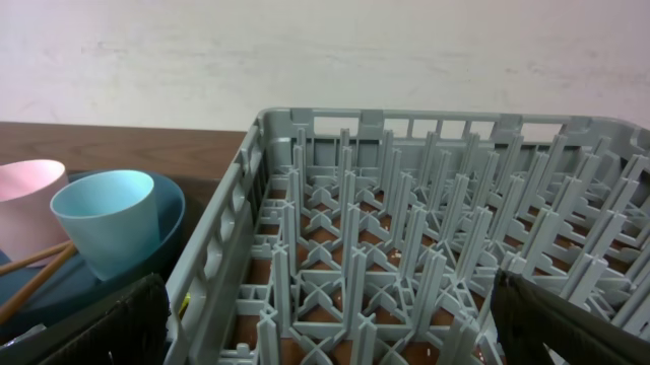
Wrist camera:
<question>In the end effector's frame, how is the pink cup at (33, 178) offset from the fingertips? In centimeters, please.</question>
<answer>left: 27.5 cm, down: 5.5 cm, forward: 20.8 cm</answer>
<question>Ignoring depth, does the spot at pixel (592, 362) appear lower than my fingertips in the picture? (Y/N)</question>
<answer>Y</answer>
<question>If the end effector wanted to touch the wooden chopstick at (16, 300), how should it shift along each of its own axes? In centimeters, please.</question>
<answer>left: 21.8 cm, down: 10.3 cm, forward: 10.3 cm</answer>
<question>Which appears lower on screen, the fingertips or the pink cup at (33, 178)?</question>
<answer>the fingertips</answer>
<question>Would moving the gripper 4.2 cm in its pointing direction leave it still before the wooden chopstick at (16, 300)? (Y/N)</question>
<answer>Y</answer>
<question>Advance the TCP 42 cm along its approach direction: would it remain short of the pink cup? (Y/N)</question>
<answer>N</answer>
